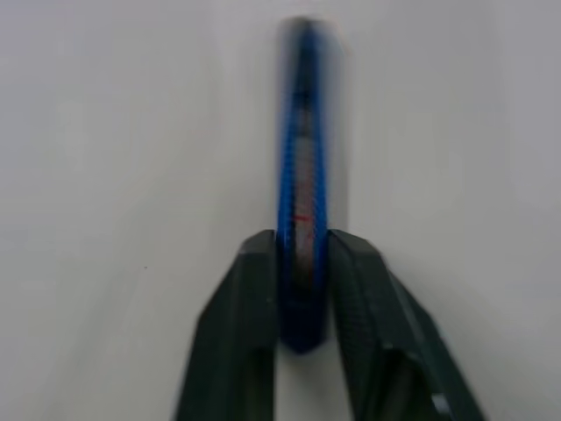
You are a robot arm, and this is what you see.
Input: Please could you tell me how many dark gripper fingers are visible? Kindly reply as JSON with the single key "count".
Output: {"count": 2}
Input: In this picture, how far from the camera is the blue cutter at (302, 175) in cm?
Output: 9.8 cm
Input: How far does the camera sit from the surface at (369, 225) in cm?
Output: 10.8 cm
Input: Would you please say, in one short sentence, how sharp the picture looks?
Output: The picture is rather blurry, especially towards the far end of the object.
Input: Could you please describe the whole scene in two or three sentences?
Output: A long, narrow blue object with a greyish strip and a small red mark along its middle lies against a plain, pale surface. Dark gripper fingers reach in from the bottom of the view, close to the object's lower end. Nothing else stands out on the surface.
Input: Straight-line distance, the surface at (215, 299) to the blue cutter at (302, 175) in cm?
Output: 4.4 cm
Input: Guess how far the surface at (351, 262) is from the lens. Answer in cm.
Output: 7.5 cm
